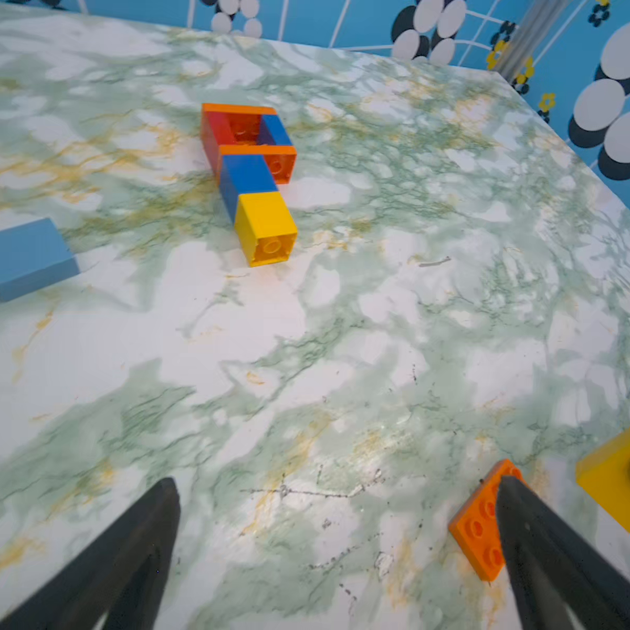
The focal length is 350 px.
Prompt: Should someone behind the camera, looking the same way, grab the smooth pale blue plastic brick located at 21,259 with their left or right hand to avoid reaching across their body?
Response: left

Prompt: Of the smooth pale blue plastic brick located at 21,259 and the yellow brick located at 266,228, how many sit further left in the photo than the yellow brick located at 266,228: one or none?
Response: one

